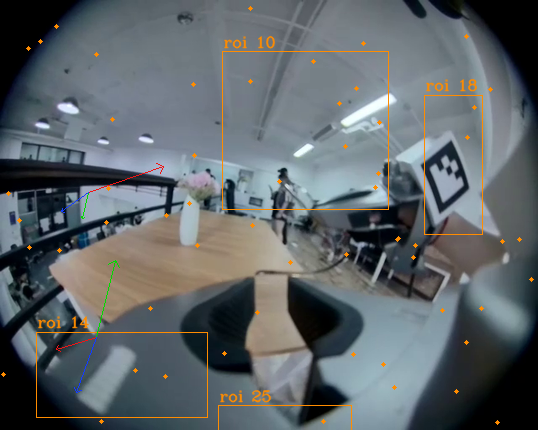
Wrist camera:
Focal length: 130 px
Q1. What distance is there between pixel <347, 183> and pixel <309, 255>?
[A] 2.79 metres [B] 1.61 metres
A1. A

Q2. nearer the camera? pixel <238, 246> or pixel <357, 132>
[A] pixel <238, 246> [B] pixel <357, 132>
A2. A

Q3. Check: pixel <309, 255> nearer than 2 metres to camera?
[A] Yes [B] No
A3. B

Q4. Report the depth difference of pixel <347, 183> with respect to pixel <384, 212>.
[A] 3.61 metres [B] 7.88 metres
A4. A

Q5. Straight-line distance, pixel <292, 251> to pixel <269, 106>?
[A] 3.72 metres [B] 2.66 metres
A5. A

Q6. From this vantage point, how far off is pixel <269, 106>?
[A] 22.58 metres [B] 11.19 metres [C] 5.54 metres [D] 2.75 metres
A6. D

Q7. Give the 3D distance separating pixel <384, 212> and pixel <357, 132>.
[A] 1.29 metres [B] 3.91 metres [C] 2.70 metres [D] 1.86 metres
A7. B

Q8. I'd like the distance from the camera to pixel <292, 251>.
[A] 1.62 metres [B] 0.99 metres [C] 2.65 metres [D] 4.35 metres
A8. C

